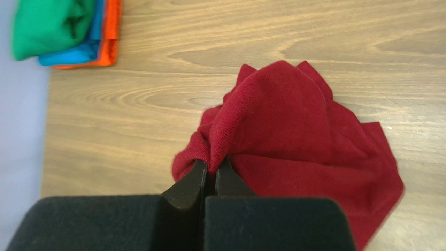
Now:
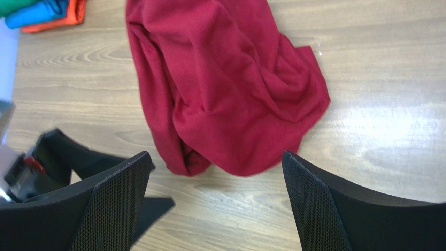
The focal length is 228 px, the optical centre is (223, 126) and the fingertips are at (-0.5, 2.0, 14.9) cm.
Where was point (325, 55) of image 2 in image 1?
[396, 130]
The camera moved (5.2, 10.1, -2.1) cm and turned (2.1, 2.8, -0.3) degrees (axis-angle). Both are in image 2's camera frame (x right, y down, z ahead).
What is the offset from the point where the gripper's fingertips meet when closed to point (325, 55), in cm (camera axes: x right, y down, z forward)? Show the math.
In image 1: (396, 130)
Lens distortion: small
Corrected for the turn = (396, 130) rotated by (-2.1, -2.8, 0.3) degrees = (379, 139)
Disparity in y = 139 - 55 = 84 px
Pixels from centre = 139 - 126 = 13 px
Depth = (focal length * move down - pixels from centre * move ahead) / disparity = (228 * 10.1 - 13 * (-2.1)) / 84 = (2302.8 - (-27.3)) / 84 = 2330.1 / 84 = 27.7 cm
Right of the camera ~ 12.6 cm
Down from the camera ~ -8.7 cm
Offset = (right, down, depth) - fingertips = (12.6, -8.7, 27.7) - (-0.5, 2.0, 14.9) = (13.1, -10.7, 12.8) cm
Between the fingers? no
